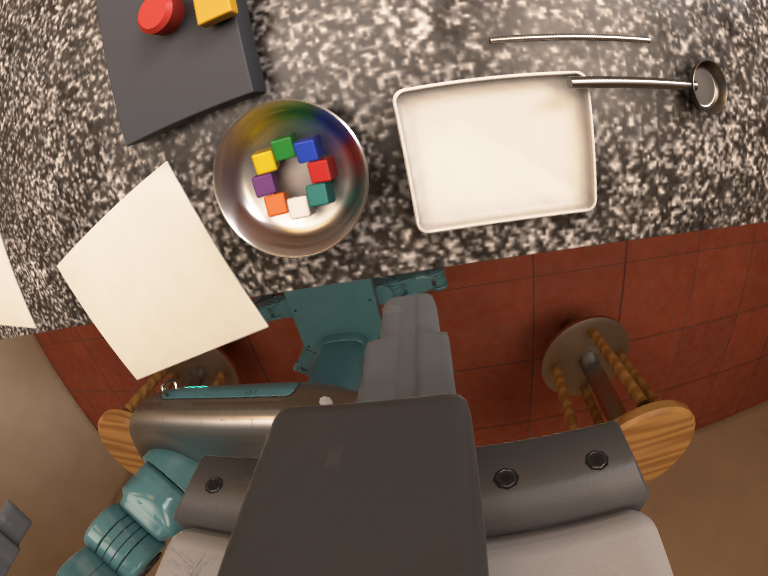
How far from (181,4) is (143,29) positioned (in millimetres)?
36

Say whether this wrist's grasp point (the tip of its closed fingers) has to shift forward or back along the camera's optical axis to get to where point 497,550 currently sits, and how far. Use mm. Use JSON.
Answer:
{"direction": "back", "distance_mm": 110}

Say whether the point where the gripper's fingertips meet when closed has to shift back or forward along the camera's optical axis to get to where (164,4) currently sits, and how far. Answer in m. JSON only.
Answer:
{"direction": "forward", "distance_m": 0.034}

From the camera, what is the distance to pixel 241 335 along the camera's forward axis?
389 mm

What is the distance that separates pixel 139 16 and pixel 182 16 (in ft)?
0.119

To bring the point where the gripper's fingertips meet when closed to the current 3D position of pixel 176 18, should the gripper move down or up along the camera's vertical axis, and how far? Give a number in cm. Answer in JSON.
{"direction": "up", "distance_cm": 22.5}

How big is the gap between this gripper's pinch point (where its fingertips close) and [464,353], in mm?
1413

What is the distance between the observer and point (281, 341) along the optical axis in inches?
61.03

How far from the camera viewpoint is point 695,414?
5.402 ft

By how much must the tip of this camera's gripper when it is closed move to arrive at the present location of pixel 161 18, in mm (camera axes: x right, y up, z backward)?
(-181, 219, -40)

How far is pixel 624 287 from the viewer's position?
1313mm

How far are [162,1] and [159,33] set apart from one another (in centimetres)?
2.8

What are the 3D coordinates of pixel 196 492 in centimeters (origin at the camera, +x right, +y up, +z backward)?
(-4.2, -4.5, -6.7)

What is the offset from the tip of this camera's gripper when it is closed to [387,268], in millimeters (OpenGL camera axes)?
(-9, 33, -185)

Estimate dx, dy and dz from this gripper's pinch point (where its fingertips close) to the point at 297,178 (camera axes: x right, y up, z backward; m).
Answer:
(-0.085, 0.107, -0.144)

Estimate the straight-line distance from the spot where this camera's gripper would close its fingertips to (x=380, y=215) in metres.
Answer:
0.180

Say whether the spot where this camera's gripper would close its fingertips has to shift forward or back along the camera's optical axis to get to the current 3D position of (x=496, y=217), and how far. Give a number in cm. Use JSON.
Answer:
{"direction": "forward", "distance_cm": 14.7}

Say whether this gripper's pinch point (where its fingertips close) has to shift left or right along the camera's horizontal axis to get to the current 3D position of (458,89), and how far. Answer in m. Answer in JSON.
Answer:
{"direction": "right", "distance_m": 0.046}

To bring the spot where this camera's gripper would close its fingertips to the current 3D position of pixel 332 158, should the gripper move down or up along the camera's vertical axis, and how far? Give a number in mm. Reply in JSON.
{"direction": "up", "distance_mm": 117}

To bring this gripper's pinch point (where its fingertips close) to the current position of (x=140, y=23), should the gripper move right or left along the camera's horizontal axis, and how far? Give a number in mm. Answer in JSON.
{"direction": "left", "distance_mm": 203}
